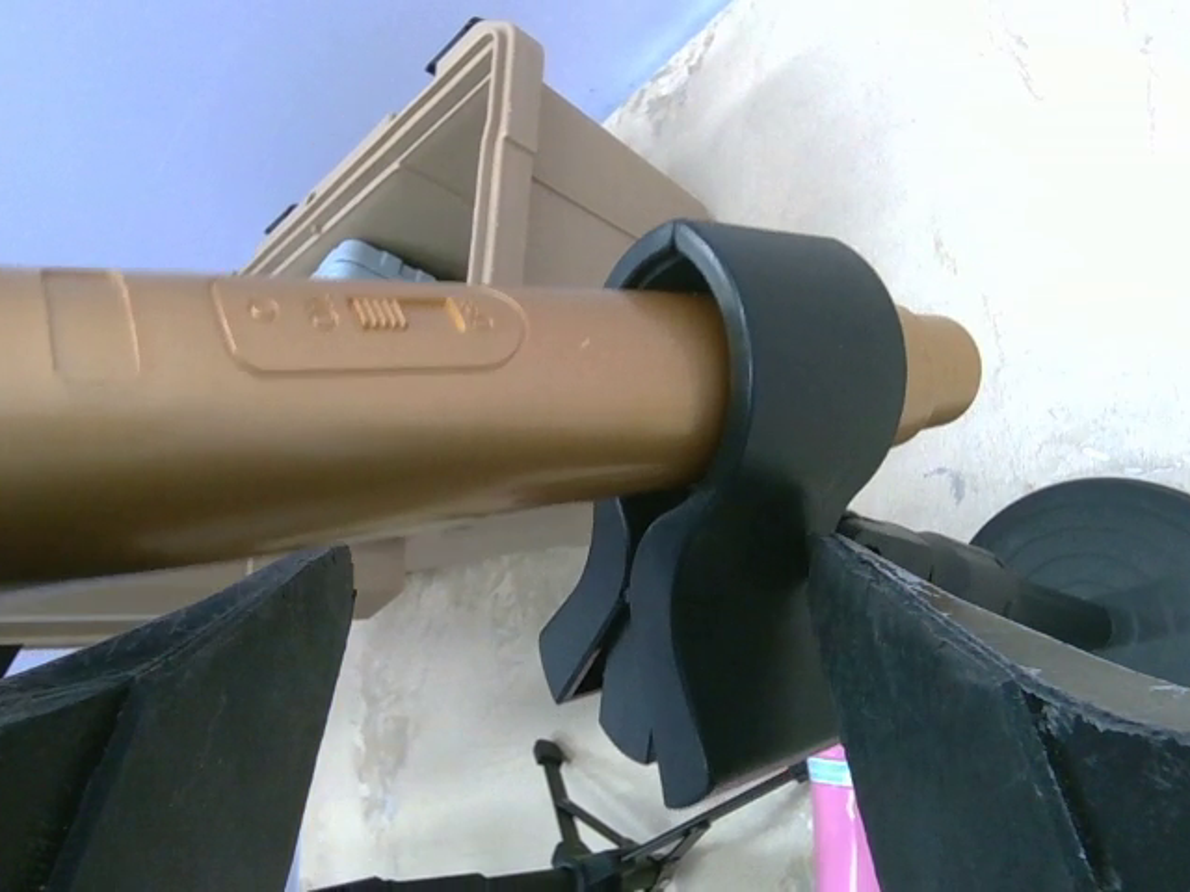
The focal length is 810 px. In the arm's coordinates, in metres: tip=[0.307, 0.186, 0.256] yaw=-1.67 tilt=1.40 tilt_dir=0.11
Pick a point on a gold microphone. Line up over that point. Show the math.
Gold microphone: at (281, 411)
Spot straight below the gripper: (1089, 734)
Gap right in the picture ≈ 0.025 m (as if seen from straight overhead; perspective puts the point's pixel left of the landing spot)
Gap up in the picture ≈ 0.002 m
Picture right, in the arm's axes = (cos(yaw), sin(yaw)) = (cos(-1.67), sin(-1.67)) = (-0.099, -0.995)
Picture up, in the arm's axes = (-sin(yaw), cos(yaw)) = (0.995, -0.099)
Move = gap right * picture right + gap up * picture up = 0.025 * (-0.099, -0.995) + 0.002 * (0.995, -0.099) = (0.000, -0.025) m
Goal = tip + move = (0.307, 0.186) + (0.000, -0.025) = (0.307, 0.161) m
Length of the move = sqrt(0.000^2 + (-0.025)^2) = 0.025 m
Lined up to begin with (within 0.02 m)? 0.025 >= 0.02, so no
